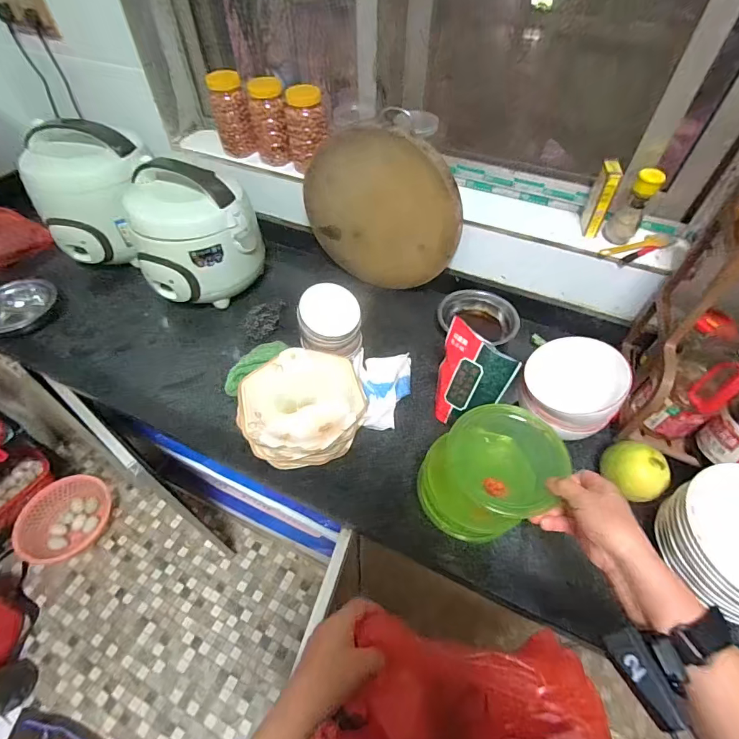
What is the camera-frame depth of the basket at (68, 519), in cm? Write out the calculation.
Edge pixels: (15, 555), (108, 486)
Physical size across the view ≈ 38.2 cm
Size in pixels = √((108 - 15)² + (555 - 486)²) = 116 px
Focal length ≈ 400 px
Distance from the camera = focal length · physical size / size in pixels = 400 · 38.2 / 116 = 131.7 cm
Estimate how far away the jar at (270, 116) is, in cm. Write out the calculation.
Edge pixels: (263, 76), (272, 166)
Physical size across the view ≈ 19.5 cm
Size in pixels = √((272 - 263)² + (166 - 76)²) = 90 px
Distance from the camera = focal length · physical size / size in pixels = 400 · 19.5 / 90 = 86.7 cm
